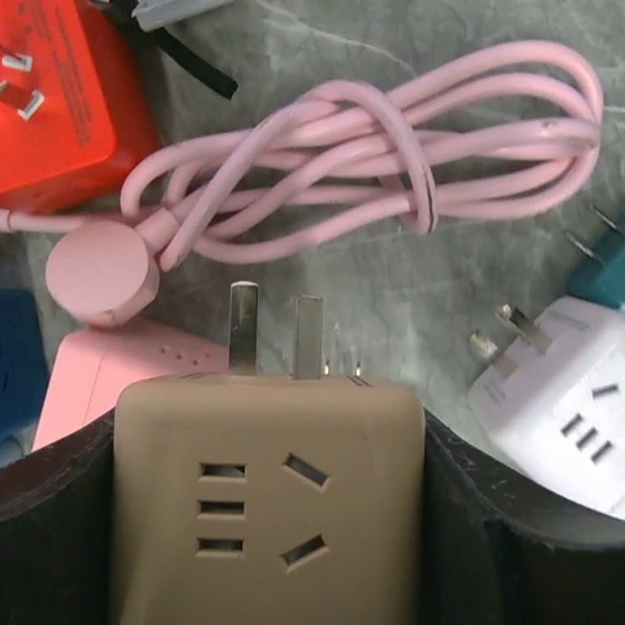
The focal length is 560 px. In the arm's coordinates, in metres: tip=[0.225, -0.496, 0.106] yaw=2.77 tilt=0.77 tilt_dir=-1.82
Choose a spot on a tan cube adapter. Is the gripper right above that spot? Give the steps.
Tan cube adapter: at (271, 461)
Spot straight below the gripper: (282, 381)
Error right in the picture ~ 0.007 m
Error up in the picture ~ -0.001 m
Picture right, in the arm's axes = (cos(yaw), sin(yaw)) = (cos(2.77), sin(2.77)) = (-0.932, 0.363)
Picture up, in the arm's axes = (-sin(yaw), cos(yaw)) = (-0.363, -0.932)
Move = error right * picture right + error up * picture up = 0.007 * (-0.932, 0.363) + (-0.001) * (-0.363, -0.932) = (-0.006, 0.003) m
Target = tip + move = (0.225, -0.496) + (-0.006, 0.003) = (0.219, -0.493) m
Length of the move = sqrt((-0.006)**2 + 0.003**2) = 0.007 m
Lined up (within 0.02 m)? 0.007 < 0.02, so yes
